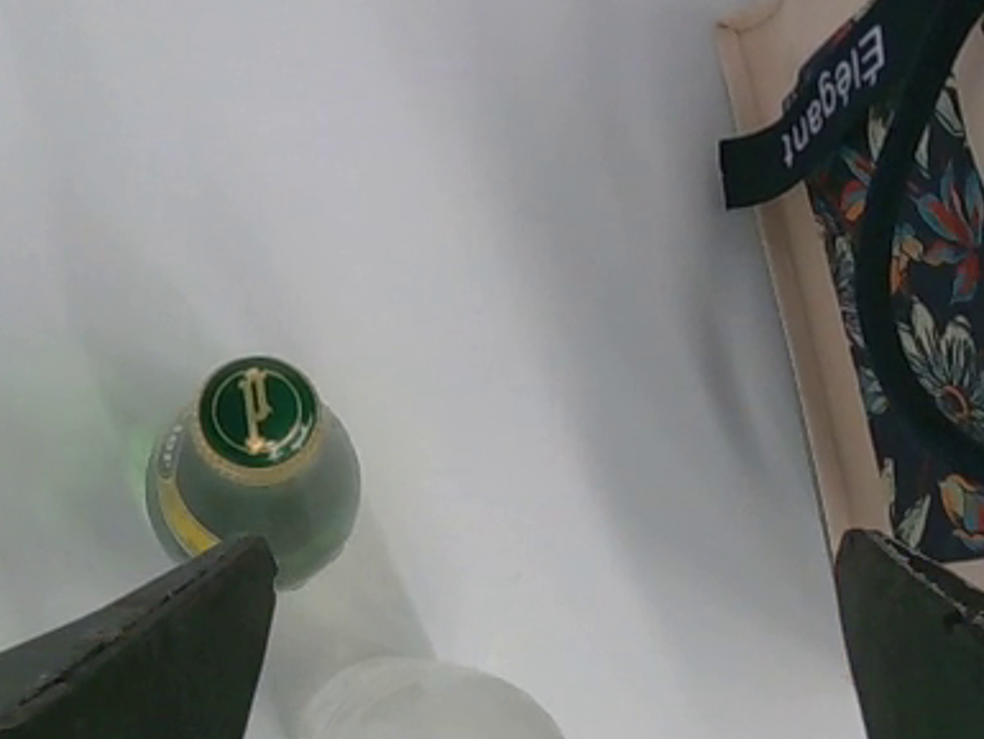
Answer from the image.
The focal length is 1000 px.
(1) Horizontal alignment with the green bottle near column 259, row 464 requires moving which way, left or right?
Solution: left
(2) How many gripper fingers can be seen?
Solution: There are two gripper fingers.
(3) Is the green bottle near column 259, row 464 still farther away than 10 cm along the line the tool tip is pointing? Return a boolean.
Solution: false
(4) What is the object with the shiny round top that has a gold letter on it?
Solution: It is a bottle with a cap on.
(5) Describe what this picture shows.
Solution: Between two dark gripper fingers, a white surface holds a capped green bottle, a whitish rounded object at the bottom edge, and a light-coloured tray or box with a floral lining and a dark strap at the right.
